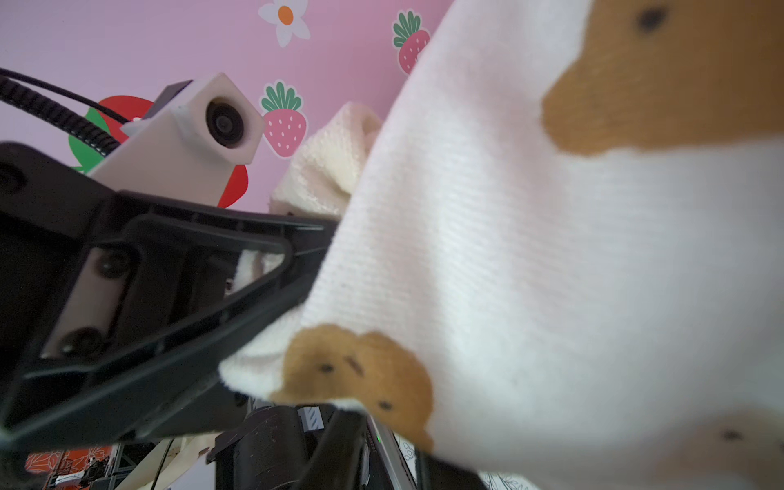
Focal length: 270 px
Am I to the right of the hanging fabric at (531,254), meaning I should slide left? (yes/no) No.
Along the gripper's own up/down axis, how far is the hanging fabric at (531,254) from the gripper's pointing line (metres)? 0.064 meters up.
